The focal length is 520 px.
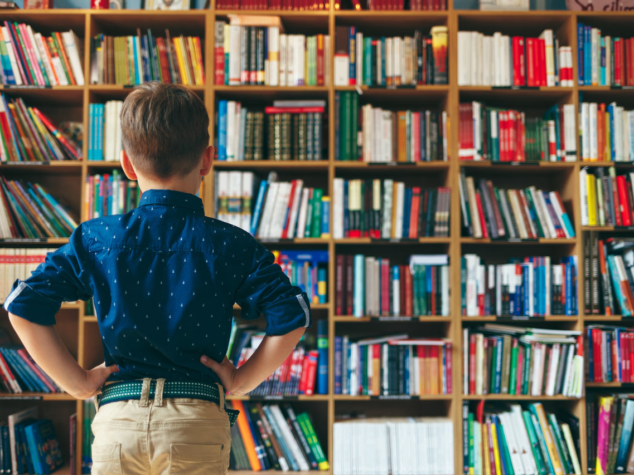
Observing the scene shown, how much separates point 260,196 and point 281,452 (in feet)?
4.10

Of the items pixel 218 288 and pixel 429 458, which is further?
pixel 429 458

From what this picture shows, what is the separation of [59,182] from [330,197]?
1.55 m

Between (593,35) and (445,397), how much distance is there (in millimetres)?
1943

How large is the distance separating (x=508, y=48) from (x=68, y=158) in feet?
7.59

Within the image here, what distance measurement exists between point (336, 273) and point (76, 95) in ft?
5.40

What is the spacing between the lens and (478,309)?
255 centimetres

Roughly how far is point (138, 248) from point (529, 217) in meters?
2.22

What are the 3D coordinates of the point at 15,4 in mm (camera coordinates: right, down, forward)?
(-1508, -1168, 2641)

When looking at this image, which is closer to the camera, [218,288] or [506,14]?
[218,288]

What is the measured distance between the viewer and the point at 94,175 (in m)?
2.71

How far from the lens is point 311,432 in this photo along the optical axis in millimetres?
2563

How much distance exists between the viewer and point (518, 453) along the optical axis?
2496 millimetres

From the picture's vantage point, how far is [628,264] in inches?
102

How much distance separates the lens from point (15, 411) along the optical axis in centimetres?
284

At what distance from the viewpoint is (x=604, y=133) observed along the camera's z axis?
2.61 meters

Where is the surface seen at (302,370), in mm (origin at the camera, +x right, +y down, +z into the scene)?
(-70, 645, 2549)

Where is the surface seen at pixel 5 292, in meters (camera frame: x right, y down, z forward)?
(-1.55, 0.27, 2.62)

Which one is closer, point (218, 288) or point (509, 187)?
point (218, 288)

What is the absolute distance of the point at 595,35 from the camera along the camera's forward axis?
262 cm

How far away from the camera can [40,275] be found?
873 mm
